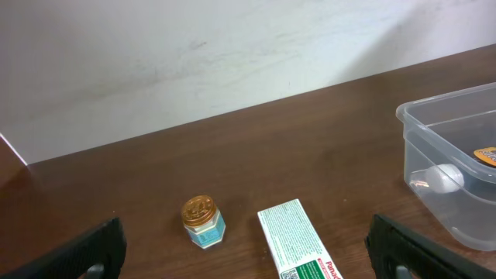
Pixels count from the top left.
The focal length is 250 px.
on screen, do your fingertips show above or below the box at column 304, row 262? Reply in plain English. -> The fingertips appear above the box at column 304, row 262 in the image.
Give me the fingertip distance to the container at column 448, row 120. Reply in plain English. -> The container at column 448, row 120 lies roughly 0.295 m from the fingertips.
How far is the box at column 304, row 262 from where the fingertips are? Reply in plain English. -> Straight-line range from the fingertips to the box at column 304, row 262: 0.154 m.
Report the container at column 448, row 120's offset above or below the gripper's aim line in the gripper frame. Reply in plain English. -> In the end effector's frame, the vertical correction needed to align with the container at column 448, row 120 is 0.031 m down.
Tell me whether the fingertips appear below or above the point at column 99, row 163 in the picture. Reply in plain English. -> The fingertips appear below the point at column 99, row 163 in the picture.
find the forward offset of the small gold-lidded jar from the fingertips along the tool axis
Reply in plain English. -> Measured along the approach axis, the fingertips are short of the small gold-lidded jar by 0.140 m.
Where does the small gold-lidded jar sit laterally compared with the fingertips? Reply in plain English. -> The sideways correction needed to align the end effector with the small gold-lidded jar is 0.050 m to the left.
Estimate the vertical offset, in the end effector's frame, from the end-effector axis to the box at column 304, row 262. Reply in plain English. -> The gripper's vertical error to the box at column 304, row 262, expressed in its own frame, is 0.122 m down.
